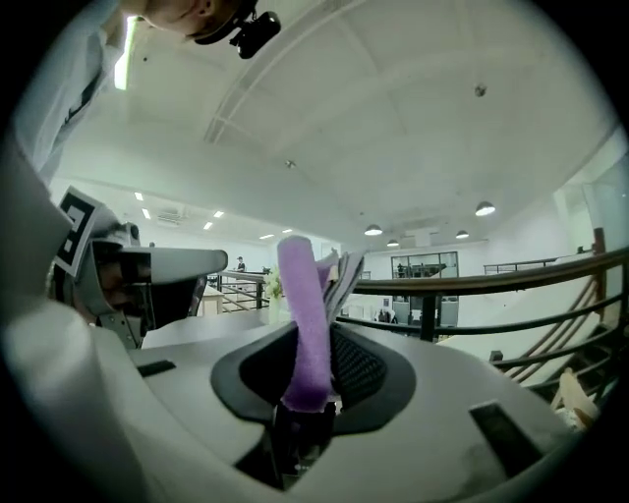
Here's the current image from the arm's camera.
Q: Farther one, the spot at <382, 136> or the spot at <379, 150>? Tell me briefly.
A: The spot at <379, 150> is deeper.
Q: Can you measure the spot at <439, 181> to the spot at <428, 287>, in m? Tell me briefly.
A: Close to 4.35m.
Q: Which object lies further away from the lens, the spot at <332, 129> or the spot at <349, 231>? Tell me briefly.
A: The spot at <349, 231> is farther.
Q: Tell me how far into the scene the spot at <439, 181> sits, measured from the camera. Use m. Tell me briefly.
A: About 3.11m.
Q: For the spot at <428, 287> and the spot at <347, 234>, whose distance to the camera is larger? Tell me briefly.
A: The spot at <347, 234>, I'd say.
